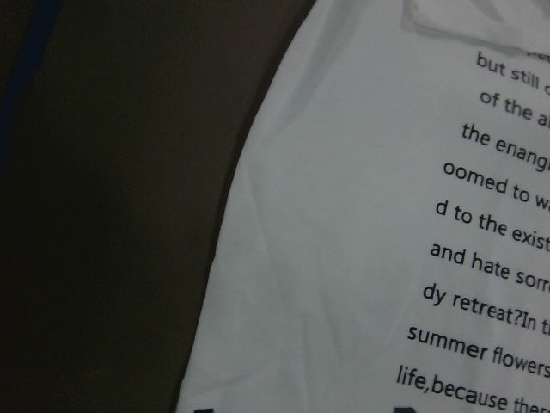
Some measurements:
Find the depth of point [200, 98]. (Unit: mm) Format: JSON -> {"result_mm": 193}
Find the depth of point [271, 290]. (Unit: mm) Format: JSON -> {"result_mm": 192}
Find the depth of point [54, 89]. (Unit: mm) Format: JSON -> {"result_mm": 180}
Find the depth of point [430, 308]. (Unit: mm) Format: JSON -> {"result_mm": 207}
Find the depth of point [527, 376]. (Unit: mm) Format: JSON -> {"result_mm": 213}
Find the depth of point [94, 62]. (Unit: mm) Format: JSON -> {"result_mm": 185}
